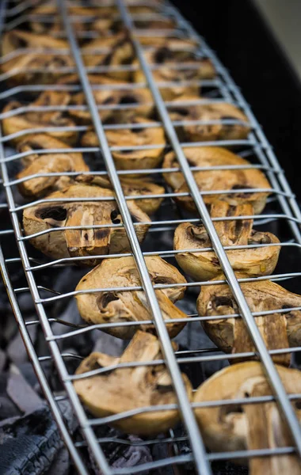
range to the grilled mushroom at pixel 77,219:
33.2cm
